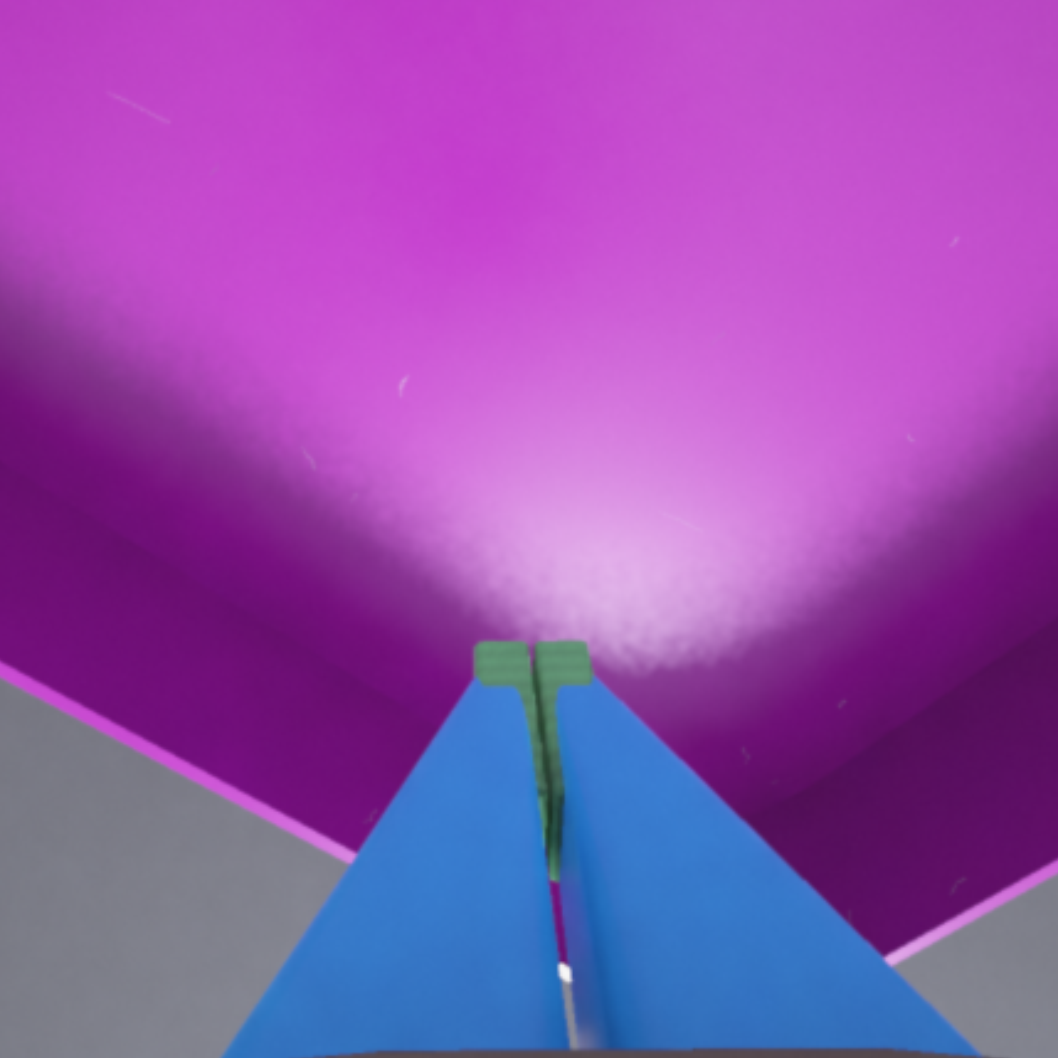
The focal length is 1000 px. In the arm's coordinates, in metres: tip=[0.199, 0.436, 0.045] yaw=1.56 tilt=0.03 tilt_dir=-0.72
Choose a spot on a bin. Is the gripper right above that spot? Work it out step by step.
Bin: at (477, 351)
Going straight down, the gripper lands at: (505, 412)
Gap right in the image ~ -0.006 m
Gap up in the image ~ 0.013 m
Image right, in the arm's axes = (cos(yaw), sin(yaw)) = (cos(1.56), sin(1.56)) = (0.011, 1.000)
Image up, in the arm's axes = (-sin(yaw), cos(yaw)) = (-1.000, 0.011)
Move = gap right * image right + gap up * image up = -0.006 * (0.011, 1.000) + 0.013 * (-1.000, 0.011) = (-0.013, -0.006) m
Target = tip + move = (0.199, 0.436) + (-0.013, -0.006) = (0.186, 0.430) m
Length of the move = sqrt((-0.013)**2 + (-0.006)**2) = 0.014 m
Lined up (within 0.02 m)? 0.014 < 0.02, so yes
